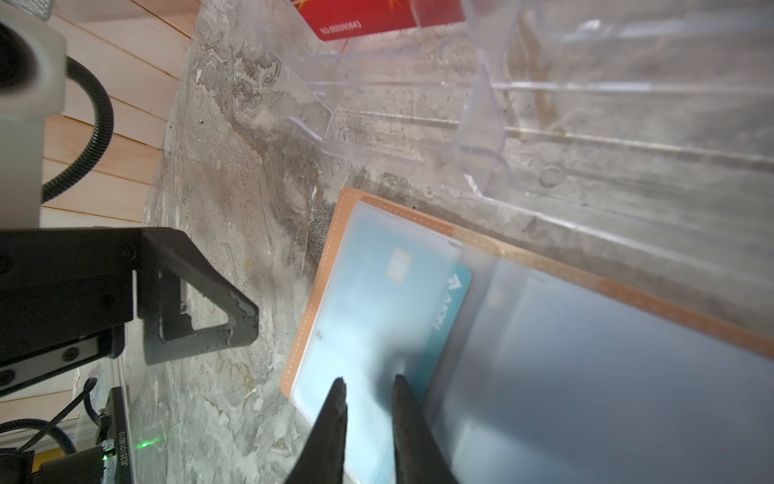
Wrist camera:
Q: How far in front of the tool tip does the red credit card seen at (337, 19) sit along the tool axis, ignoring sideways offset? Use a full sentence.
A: The approach depth from the fingertips to the red credit card seen at (337, 19) is about 7.6 centimetres.
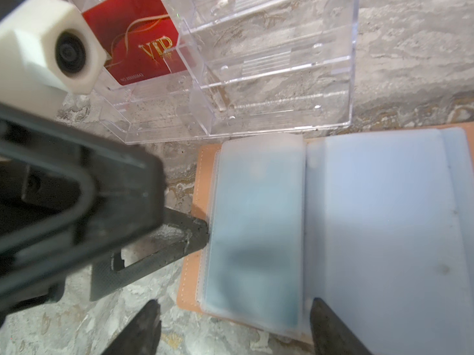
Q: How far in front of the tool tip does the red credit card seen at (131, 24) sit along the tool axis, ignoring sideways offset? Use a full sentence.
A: The approach depth from the fingertips to the red credit card seen at (131, 24) is about 12.2 centimetres.
